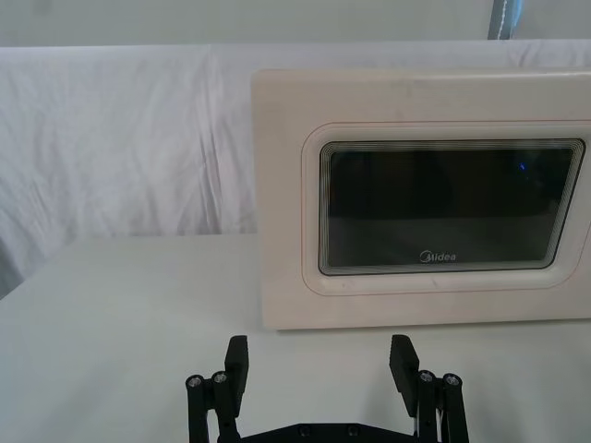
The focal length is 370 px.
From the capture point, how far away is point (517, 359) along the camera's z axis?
13.19 inches

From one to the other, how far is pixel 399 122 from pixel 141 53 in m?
0.484

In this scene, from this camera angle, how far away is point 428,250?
341mm

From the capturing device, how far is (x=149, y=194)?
65.6 cm

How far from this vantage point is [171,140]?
62.6cm

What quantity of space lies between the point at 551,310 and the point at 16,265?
0.849 metres

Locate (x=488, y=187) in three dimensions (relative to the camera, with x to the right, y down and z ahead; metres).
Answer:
(0.167, -0.030, 0.319)

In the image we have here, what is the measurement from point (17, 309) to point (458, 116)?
523mm

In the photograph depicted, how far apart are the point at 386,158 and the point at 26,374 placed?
0.386 meters

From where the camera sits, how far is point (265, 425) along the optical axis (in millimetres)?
285

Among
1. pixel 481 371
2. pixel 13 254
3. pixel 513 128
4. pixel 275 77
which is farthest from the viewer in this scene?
pixel 13 254

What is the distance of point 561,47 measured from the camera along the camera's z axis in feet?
2.021

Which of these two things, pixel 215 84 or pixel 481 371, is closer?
pixel 481 371

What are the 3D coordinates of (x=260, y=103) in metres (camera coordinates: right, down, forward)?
(-0.028, -0.089, 0.273)

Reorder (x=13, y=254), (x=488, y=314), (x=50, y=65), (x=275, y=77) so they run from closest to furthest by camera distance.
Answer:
1. (x=275, y=77)
2. (x=488, y=314)
3. (x=50, y=65)
4. (x=13, y=254)

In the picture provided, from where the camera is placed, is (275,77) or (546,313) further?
(546,313)

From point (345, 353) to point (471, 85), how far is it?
0.258 metres

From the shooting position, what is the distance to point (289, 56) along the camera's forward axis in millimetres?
596

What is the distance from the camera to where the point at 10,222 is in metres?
0.655

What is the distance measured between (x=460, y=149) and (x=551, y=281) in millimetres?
173

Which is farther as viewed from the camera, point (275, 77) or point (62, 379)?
point (62, 379)

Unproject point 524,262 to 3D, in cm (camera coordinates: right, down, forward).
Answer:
(21.8, 3.9, 35.1)

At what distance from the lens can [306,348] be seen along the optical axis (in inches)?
14.25
